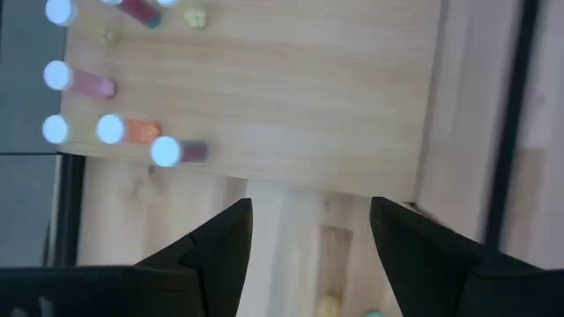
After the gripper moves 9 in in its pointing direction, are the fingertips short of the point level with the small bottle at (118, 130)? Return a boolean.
False
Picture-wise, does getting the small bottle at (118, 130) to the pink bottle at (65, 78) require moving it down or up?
up
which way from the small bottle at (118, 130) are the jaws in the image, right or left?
right
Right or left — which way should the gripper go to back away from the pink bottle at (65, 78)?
right
